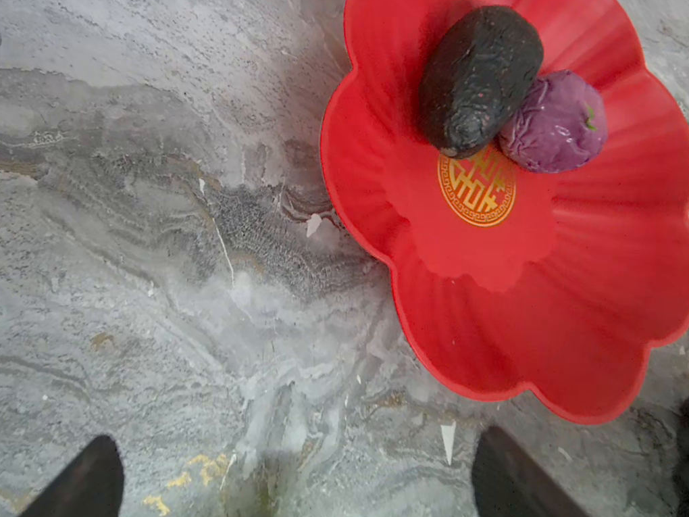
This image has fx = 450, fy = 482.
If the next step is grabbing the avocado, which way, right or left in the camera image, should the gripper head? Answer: Right.
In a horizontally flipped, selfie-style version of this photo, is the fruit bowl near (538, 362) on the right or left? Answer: Left.
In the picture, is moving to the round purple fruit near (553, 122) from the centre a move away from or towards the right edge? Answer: Towards.
